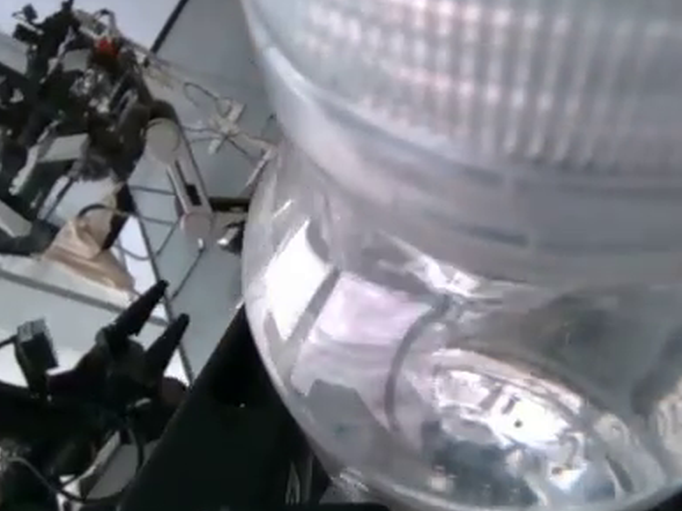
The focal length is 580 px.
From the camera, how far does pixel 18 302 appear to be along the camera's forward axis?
10.455 feet

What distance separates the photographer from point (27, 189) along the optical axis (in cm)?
171.7

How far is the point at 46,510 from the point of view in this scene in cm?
65.9

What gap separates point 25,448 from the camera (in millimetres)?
624

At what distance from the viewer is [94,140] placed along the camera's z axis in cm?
161.5

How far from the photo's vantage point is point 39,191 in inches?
68.36
